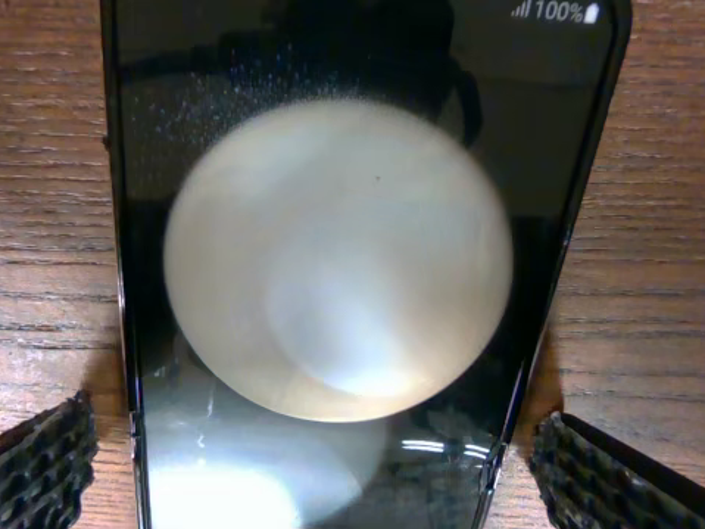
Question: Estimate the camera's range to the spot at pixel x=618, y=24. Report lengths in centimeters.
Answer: Approx. 7.2 centimeters

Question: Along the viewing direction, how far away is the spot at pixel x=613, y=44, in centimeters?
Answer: Approx. 7.4 centimeters

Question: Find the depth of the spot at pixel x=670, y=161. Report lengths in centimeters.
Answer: Approx. 8.2 centimeters

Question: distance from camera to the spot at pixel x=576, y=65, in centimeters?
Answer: Approx. 7.5 centimeters

